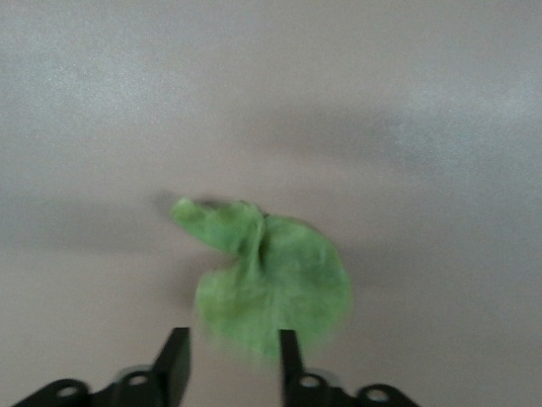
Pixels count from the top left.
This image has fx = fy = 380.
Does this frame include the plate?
No

How far into the scene is the surface at (271,160), counting from the camera?
Approximately 27 cm

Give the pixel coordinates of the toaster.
I can't spot any toaster.

Let me know the depth of the lettuce.
Approximately 28 cm

